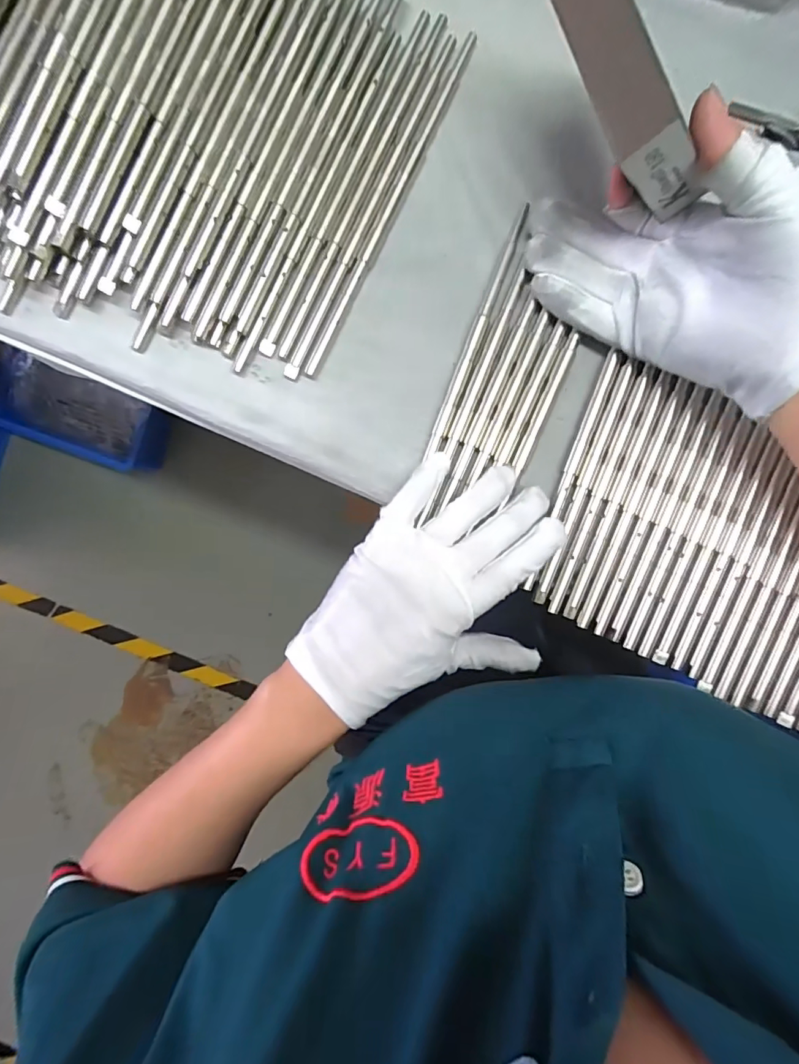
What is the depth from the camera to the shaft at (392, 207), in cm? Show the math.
Edge pixels: (474, 36), (310, 375)
True size across the line of sight ~ 22.1 cm
Size in the image = sqrt((474 - 310)**2 + (375 - 36)**2) = 377 px
Focal length ~ 480 px
Distance from the camera = focal length * true size / size in the image = 480 * 22.1 / 377 = 28.1 cm
